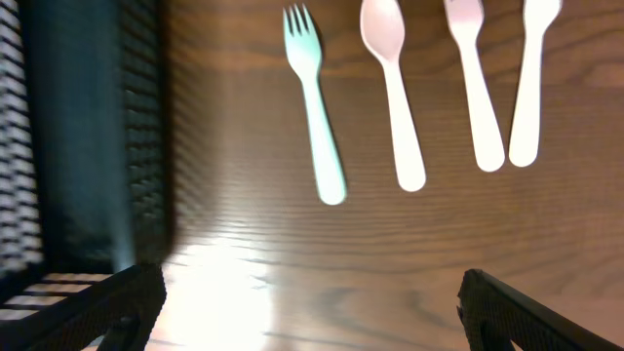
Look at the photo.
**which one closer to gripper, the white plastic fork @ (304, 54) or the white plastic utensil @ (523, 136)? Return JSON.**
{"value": "white plastic fork"}

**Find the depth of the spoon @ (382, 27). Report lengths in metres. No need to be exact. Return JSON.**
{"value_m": 0.25}

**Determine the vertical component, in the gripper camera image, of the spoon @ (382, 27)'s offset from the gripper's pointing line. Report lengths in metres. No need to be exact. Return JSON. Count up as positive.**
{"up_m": 0.07}

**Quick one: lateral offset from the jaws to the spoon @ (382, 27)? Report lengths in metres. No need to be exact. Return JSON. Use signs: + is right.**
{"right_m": 0.06}

